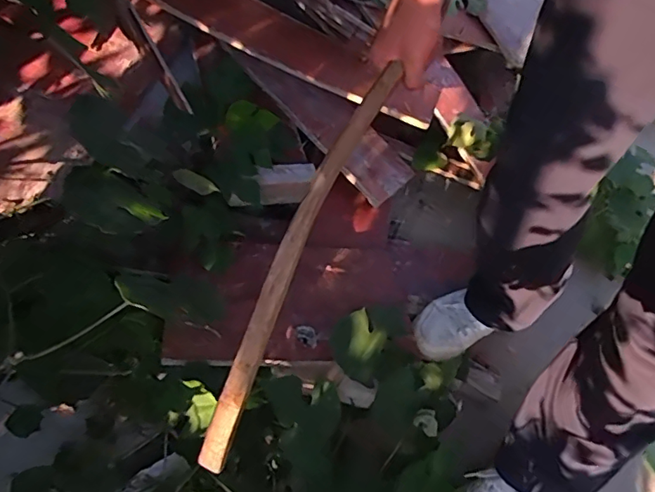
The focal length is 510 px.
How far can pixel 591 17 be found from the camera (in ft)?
1.621

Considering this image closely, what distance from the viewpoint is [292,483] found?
0.811 m

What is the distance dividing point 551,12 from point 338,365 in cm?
56.1

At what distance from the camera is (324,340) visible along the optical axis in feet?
2.798

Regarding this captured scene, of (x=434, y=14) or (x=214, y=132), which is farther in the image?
(x=214, y=132)

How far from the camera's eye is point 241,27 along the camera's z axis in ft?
3.591

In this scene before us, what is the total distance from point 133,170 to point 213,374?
0.459 metres

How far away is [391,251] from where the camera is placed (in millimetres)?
1162

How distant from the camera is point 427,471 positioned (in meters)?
0.736

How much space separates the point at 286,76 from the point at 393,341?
2.128ft

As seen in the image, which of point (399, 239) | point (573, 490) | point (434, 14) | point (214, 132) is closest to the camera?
point (434, 14)

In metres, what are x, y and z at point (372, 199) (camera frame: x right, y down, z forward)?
(0.101, -0.105, 1.139)

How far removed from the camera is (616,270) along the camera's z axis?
3.564ft

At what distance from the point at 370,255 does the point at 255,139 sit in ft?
1.066

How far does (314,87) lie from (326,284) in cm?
49.9

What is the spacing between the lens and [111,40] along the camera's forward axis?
1073 mm

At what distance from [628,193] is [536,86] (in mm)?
710

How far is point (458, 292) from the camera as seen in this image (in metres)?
1.006

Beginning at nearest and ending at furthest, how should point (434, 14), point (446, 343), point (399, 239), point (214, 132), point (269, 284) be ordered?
1. point (269, 284)
2. point (434, 14)
3. point (446, 343)
4. point (214, 132)
5. point (399, 239)

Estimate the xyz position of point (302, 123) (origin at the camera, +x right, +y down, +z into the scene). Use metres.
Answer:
(-0.056, -0.278, 1.153)

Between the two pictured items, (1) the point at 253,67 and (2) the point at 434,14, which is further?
(1) the point at 253,67

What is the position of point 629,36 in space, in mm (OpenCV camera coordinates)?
(289, -200, 485)

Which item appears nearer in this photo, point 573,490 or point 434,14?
point 434,14
